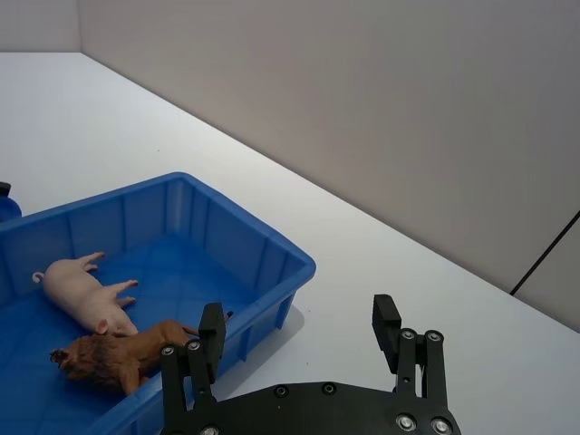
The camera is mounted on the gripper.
Input: How far into the scene is the spot at (x=524, y=355), counting from the camera?
Output: 362 mm
Input: Along the viewing direction, how far away is the spot at (x=128, y=77)?
Output: 751 mm
Input: How far apart are the spot at (x=125, y=98) and the spot at (x=17, y=191) in real space, point to point?
Output: 334 mm
Input: Need depth of the spot at (x=238, y=61) from the camera.
Output: 574 mm
Input: I want to know how far the spot at (x=19, y=46) is from the camera.
Output: 727 mm
Input: Give the depth of the spot at (x=17, y=191) relative to the camera.
Output: 390 mm
Input: Where along the depth axis is the spot at (x=125, y=98), counting from the camera?
Output: 661 mm
Input: Find the depth of the spot at (x=396, y=17).
Output: 419 mm
